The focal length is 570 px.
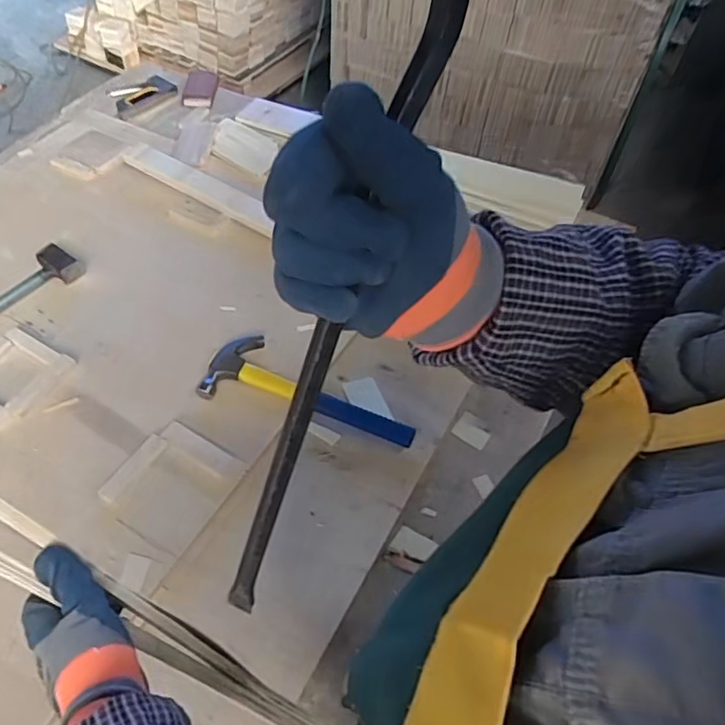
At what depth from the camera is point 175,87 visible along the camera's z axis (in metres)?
1.422

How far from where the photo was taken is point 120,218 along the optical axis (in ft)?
3.454

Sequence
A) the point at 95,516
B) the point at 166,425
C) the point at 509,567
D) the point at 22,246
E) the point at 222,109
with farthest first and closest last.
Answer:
the point at 222,109 > the point at 22,246 > the point at 166,425 > the point at 95,516 > the point at 509,567

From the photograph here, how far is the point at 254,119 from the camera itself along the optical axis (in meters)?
1.286

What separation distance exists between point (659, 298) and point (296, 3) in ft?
8.201

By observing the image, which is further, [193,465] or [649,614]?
[193,465]

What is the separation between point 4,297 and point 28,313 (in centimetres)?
5.0

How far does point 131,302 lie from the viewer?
3.054 feet

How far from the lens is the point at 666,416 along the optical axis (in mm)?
254

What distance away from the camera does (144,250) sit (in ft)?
3.293

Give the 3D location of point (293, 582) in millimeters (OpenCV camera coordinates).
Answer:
(-91, 283, 722)

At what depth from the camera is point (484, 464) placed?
857mm

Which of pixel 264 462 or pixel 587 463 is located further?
pixel 264 462

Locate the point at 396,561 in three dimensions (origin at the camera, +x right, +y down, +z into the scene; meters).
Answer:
(0.043, 0.266, 0.769)

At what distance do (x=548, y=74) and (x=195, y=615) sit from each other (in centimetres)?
170.8

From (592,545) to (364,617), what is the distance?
56.8cm

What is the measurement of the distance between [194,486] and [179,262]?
42.7 cm

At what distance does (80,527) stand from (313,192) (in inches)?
25.63

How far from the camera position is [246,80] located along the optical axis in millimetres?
2439

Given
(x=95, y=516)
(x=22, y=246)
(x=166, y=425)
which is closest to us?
(x=95, y=516)

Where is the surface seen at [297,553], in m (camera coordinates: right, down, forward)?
(-0.088, 0.252, 0.742)

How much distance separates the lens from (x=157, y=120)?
1338 millimetres

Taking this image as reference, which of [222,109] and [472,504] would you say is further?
[222,109]
